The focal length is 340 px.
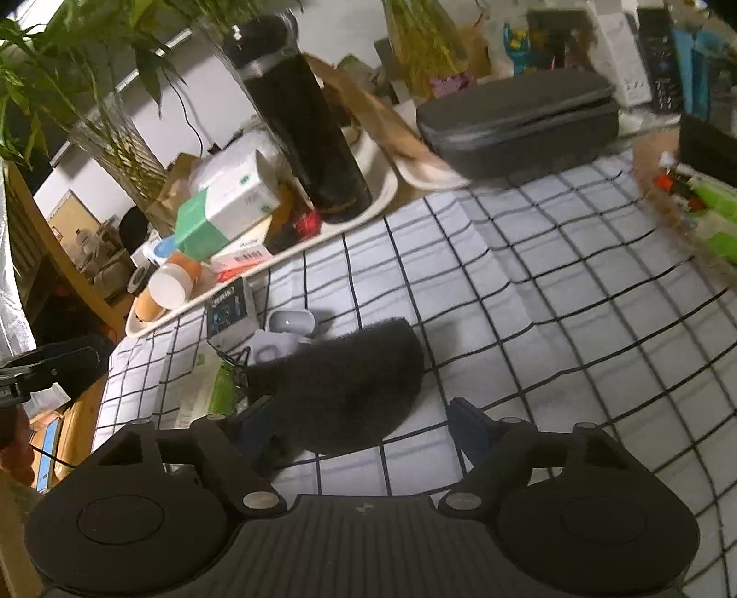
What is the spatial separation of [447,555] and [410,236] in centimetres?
30.0

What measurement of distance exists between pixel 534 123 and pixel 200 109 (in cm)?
96.5

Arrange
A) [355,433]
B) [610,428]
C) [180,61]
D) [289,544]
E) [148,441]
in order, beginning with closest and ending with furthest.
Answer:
[289,544], [148,441], [610,428], [355,433], [180,61]

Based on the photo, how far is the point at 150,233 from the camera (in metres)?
0.654

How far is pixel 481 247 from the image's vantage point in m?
0.273

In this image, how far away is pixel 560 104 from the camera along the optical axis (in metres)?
0.225

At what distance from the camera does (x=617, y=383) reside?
0.167m

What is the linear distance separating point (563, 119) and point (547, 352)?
212mm

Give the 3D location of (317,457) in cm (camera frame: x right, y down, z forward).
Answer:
(-3.3, 9.6, 22.4)

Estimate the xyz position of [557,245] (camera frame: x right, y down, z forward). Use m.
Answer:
(0.154, -0.059, 0.242)

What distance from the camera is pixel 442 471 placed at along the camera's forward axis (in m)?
0.187

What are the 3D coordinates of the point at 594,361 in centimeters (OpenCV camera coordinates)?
(14.4, 2.6, 18.1)

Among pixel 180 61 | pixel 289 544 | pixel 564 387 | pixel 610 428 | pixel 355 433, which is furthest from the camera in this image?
pixel 180 61

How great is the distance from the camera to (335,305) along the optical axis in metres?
0.303

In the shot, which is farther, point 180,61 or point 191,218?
point 180,61

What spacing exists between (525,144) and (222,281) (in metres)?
0.368

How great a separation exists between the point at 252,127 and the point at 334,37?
34.2cm

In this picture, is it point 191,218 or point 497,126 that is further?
point 191,218

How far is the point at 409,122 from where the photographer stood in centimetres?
46.2

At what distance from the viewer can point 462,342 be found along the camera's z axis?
0.231 m

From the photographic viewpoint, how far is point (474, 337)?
0.751 ft

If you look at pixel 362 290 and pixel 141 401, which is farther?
pixel 141 401

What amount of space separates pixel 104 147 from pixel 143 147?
68 mm
